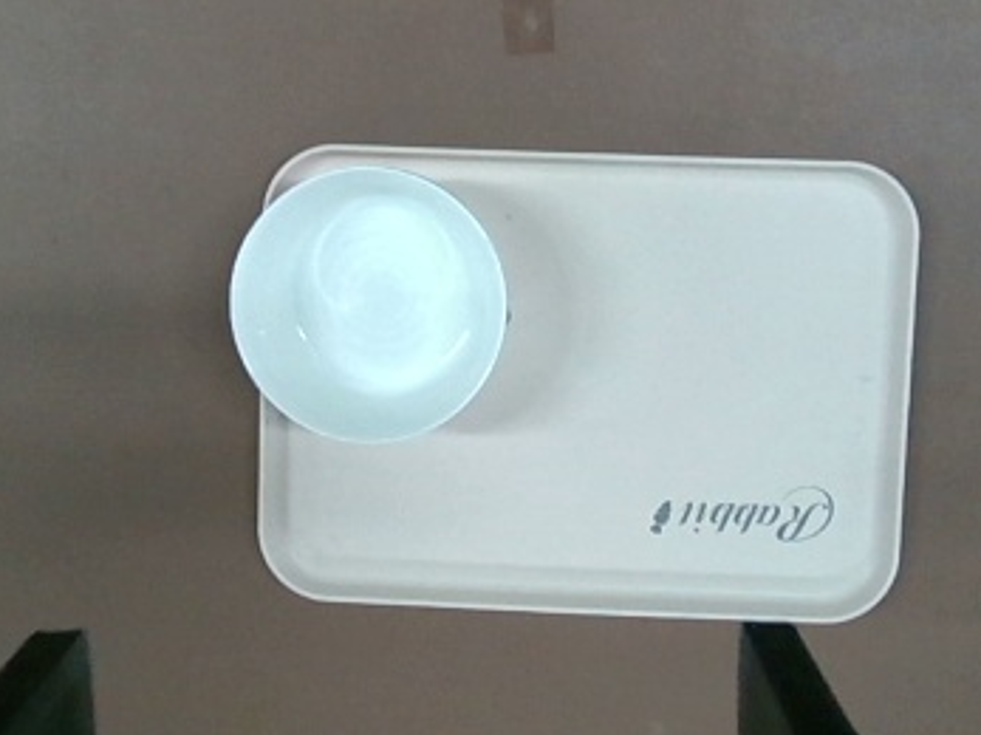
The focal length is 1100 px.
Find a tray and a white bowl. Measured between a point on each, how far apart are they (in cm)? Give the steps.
Tray: pixel (679, 445), depth ≈ 52.3 cm
White bowl: pixel (363, 284), depth ≈ 50.7 cm
Gap across the image ≈ 16.8 cm
Depth gap = 52.3 − 50.7 = 1.6 cm
Straight-line distance = √(gap across the image² + depth gap²) = √(16.8² + 1.6²) = 16.9 cm
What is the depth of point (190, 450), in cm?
53.4
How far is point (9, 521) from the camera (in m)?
0.540
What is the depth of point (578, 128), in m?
0.516
